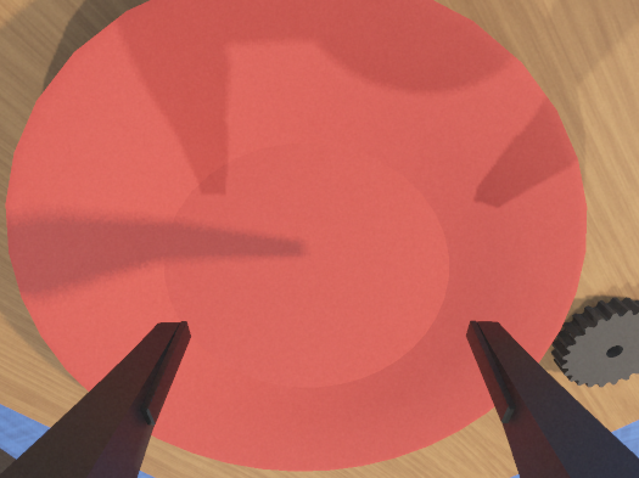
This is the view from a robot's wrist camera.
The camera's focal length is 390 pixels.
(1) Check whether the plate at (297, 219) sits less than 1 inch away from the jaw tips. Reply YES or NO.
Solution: NO.
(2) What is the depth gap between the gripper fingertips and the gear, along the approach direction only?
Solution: About 1.6 inches, forward only.
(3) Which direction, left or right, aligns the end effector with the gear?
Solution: For the gear, it's right.
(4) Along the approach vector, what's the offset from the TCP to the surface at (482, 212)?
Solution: 1.7 inches or so.
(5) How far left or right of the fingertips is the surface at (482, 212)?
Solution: 2.4 inches right, roughly.
